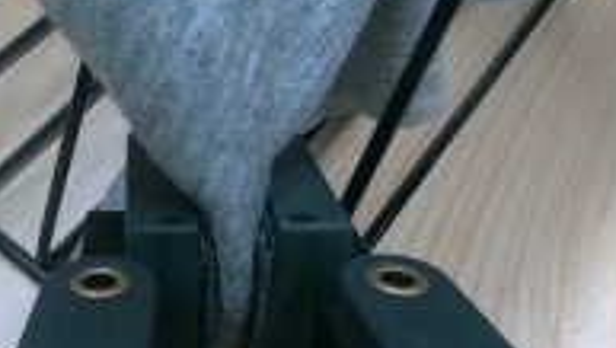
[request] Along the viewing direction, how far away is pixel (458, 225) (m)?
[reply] Around 0.204 metres
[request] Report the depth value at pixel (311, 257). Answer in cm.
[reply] Around 8.2 centimetres
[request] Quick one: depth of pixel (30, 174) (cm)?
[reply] Around 19.1 centimetres
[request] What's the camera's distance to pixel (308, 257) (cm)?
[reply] Around 8.2 centimetres
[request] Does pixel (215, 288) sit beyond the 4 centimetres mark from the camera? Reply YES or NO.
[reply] YES
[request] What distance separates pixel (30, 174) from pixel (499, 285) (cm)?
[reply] Around 13.3 centimetres
